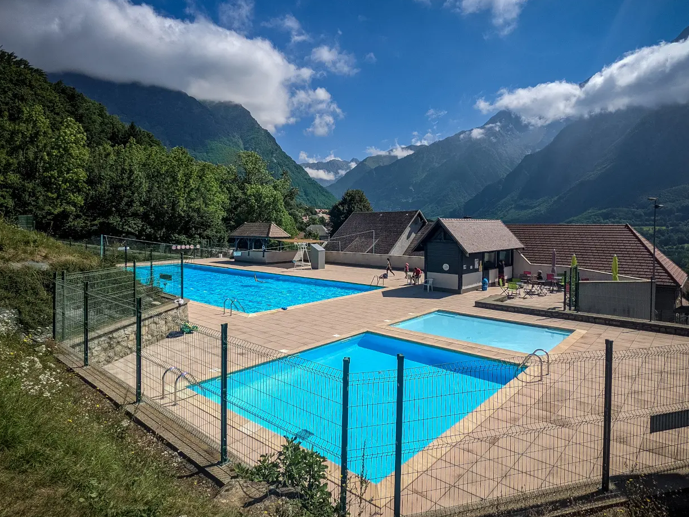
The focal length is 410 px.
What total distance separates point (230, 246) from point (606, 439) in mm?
39922

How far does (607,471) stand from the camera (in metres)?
4.46

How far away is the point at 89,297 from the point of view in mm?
8574

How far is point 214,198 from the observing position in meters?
43.5

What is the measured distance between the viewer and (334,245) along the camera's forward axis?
116ft

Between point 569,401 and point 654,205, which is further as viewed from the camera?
point 654,205

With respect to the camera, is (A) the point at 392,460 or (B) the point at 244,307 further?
(B) the point at 244,307

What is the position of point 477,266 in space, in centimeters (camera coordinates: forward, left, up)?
(2023, -664, -40)

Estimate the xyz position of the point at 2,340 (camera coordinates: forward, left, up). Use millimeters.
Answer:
(7653, 6239, -1492)

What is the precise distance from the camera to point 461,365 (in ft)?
33.4

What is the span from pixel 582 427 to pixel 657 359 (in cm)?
438

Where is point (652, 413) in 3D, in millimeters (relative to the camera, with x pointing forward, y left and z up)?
(6227, -4784, -2404)

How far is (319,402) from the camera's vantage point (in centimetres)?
747

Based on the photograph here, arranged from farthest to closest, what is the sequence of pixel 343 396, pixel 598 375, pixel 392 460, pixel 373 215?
1. pixel 373 215
2. pixel 598 375
3. pixel 392 460
4. pixel 343 396

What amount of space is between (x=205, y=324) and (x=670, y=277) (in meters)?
18.7

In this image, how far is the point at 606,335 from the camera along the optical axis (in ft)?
38.1

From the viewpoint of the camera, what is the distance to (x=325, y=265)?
99.5 ft

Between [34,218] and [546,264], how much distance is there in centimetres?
3179

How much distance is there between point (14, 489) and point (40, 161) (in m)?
32.3

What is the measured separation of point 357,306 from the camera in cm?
1656

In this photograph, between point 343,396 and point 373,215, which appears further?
point 373,215

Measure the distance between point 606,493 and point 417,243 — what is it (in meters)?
16.8

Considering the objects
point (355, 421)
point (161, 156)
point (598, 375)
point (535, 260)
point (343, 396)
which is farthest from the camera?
point (161, 156)
